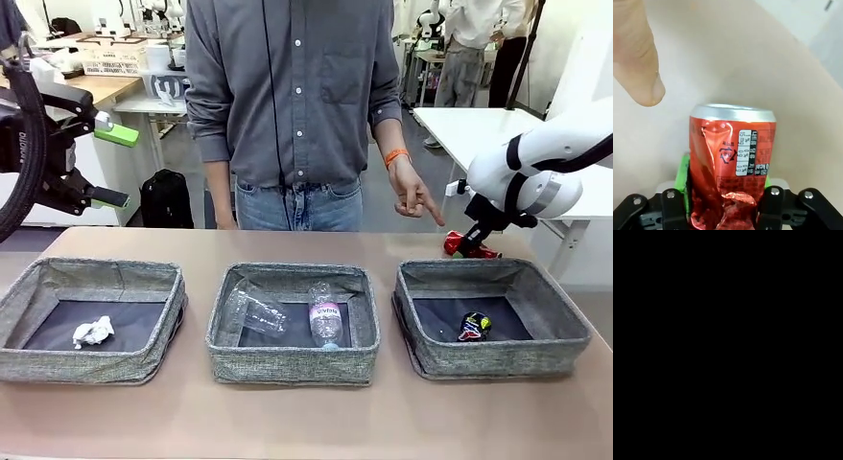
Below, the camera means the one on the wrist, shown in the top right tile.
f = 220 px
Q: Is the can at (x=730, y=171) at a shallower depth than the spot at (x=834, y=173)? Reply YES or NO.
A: YES.
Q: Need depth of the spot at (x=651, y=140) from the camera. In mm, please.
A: 155 mm.
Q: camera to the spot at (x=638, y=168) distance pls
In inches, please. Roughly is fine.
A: 6 in.
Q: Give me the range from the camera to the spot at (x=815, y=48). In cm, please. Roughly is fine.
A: 15 cm.
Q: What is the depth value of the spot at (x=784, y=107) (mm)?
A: 156 mm.
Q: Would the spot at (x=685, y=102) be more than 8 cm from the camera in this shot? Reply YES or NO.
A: YES.
